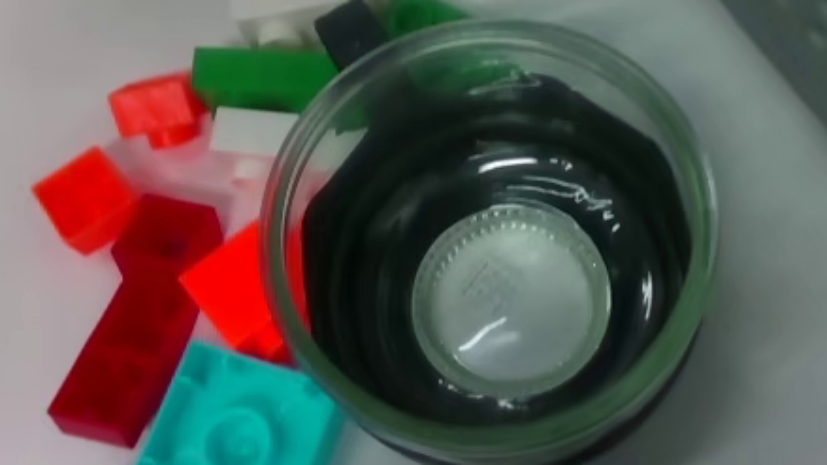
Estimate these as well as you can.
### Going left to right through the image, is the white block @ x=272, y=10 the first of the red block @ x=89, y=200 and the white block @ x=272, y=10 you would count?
no

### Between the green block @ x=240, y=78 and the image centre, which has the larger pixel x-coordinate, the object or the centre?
the centre

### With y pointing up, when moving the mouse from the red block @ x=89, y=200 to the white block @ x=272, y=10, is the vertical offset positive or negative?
positive

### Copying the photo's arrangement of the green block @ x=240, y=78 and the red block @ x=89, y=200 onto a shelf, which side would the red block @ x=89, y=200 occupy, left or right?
left

